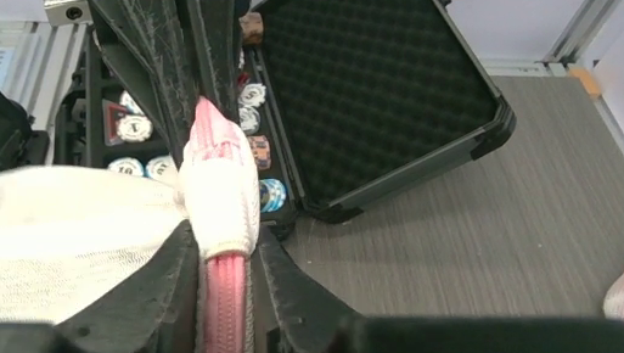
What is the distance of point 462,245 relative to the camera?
60.7 centimetres

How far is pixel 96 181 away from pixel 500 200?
563 mm

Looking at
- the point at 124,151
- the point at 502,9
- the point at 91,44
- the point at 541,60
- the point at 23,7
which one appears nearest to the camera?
the point at 124,151

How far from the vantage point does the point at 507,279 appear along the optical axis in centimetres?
59.1

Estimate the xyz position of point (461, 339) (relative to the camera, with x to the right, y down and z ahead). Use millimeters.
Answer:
(10, 11, 36)

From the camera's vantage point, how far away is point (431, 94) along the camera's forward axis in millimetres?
536

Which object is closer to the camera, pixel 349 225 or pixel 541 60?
pixel 349 225

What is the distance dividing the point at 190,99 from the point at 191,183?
27mm

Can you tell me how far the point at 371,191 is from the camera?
518 millimetres

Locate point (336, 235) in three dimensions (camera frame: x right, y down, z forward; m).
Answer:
(0.025, 0.065, 0.588)

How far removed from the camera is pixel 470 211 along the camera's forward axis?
0.636m

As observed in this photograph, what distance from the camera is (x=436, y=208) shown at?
63.2 cm

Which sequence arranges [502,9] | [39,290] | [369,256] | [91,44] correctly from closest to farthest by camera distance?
[39,290]
[369,256]
[91,44]
[502,9]

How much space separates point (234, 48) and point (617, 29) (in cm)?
78.2

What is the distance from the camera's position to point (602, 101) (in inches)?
31.12

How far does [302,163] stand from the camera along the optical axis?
57.8cm

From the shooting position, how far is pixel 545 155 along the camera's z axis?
708 millimetres

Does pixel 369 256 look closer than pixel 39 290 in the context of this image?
No

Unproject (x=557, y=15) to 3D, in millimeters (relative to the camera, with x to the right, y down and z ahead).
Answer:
(354, -236, 823)

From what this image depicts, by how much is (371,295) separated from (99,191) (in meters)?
0.423

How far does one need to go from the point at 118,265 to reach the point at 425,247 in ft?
1.586

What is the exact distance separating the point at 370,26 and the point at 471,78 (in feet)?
0.484

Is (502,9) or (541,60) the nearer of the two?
(502,9)
